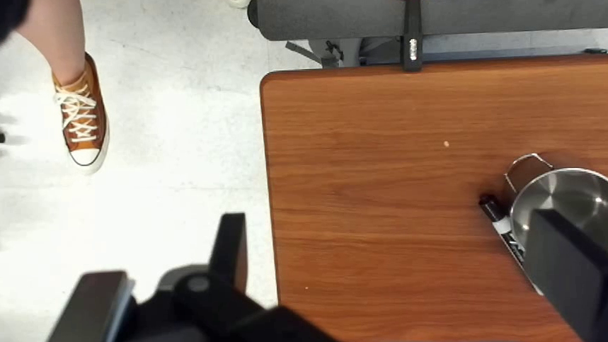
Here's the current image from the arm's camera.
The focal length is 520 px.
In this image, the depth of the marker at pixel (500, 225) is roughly 21.0 inches.
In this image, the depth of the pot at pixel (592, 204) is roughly 20.3 inches.
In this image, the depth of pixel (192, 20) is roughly 56.7 inches.
